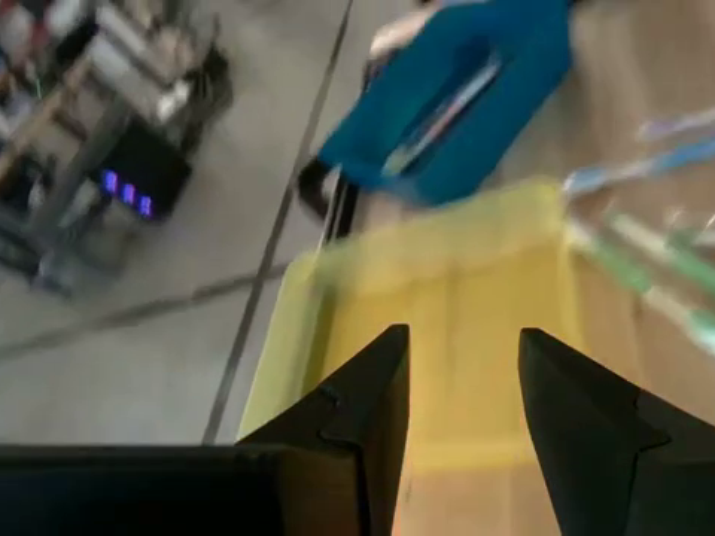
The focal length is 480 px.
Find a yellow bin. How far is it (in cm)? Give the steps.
Position in the image: (462, 274)
Endpoints: (265, 347), (578, 317)
Apparent size = √((578 − 265)² + (347 − 317)²) = 314 px
Actual size ≈ 26.1 cm
Distance = focal length × actual size / apparent size = 480 × 26.1 / 314 = 39.9 cm
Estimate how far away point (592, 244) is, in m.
0.373
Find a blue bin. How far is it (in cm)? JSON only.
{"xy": [511, 29], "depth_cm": 56.3}
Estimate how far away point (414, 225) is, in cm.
40.6
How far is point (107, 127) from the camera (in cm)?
318.3
